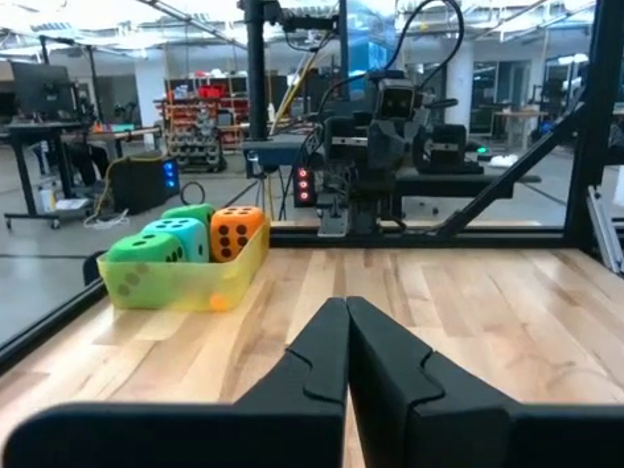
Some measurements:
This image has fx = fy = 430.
depth order the surface at column 577, row 52 vs the surface at column 50, row 234 - farther = The surface at column 577, row 52
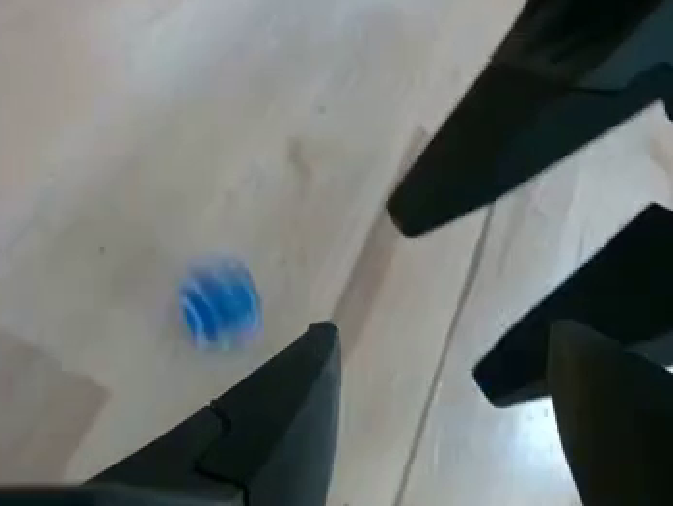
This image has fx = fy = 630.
depth order the surface at column 373, row 282 vs the surface at column 139, row 402 - farther = The surface at column 373, row 282
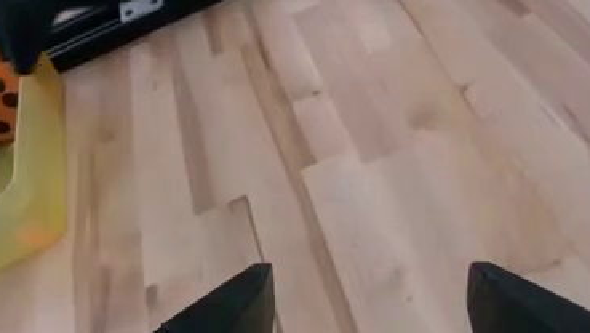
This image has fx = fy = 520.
depth order the surface at column 171, row 88 vs the surface at column 392, row 168 - farther = The surface at column 171, row 88
